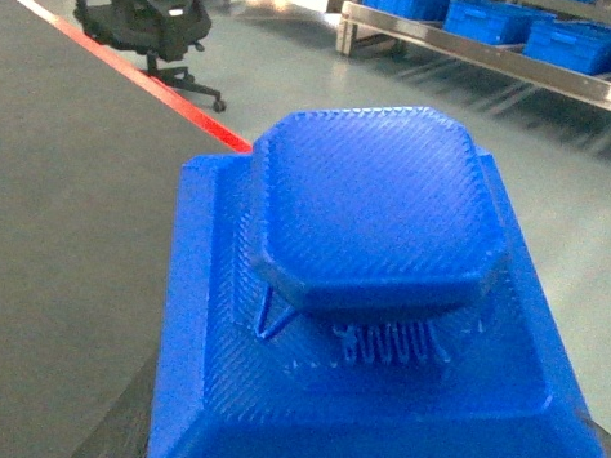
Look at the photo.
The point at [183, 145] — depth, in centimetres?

About 66.4 centimetres.

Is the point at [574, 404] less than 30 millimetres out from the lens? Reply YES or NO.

NO.

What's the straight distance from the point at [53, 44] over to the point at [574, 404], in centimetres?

About 103.4 centimetres.

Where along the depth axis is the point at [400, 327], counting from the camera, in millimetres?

About 63 millimetres.

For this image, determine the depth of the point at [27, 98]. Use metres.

About 0.732 metres.

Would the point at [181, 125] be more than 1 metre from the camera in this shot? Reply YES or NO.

NO.

